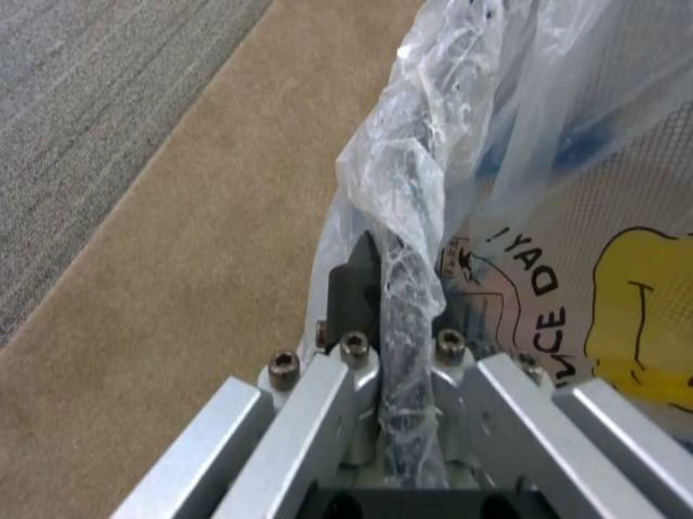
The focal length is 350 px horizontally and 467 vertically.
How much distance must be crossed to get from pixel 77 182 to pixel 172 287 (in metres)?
0.179

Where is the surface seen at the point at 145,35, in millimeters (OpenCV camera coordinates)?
(-357, -296, 613)

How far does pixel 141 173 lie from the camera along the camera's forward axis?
51.3 cm

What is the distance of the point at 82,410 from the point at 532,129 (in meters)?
0.476

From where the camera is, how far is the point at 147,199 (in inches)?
19.65

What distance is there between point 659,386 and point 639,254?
56 millimetres

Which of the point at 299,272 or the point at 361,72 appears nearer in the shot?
the point at 299,272

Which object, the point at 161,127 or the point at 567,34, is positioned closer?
the point at 567,34

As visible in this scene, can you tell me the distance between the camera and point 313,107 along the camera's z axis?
671mm

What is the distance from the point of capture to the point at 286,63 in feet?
2.281

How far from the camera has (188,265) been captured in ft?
1.582

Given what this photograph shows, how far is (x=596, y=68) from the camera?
175 mm

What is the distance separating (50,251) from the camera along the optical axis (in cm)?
43.9

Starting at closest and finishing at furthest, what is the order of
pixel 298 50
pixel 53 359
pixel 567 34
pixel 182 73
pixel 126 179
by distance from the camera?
pixel 567 34, pixel 53 359, pixel 126 179, pixel 182 73, pixel 298 50

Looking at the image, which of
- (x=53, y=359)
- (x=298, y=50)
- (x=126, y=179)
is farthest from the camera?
(x=298, y=50)

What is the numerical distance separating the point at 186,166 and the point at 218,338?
216 millimetres

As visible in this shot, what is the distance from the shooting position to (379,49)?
807 mm

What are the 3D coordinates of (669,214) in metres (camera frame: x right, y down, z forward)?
(0.164, -0.017, 0.180)

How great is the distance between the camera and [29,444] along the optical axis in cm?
36.0

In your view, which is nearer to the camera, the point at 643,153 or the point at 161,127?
the point at 643,153

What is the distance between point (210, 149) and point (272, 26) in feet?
0.939

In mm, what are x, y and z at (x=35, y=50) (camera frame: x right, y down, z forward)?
(-485, -242, 537)

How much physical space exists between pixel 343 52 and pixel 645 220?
676 mm
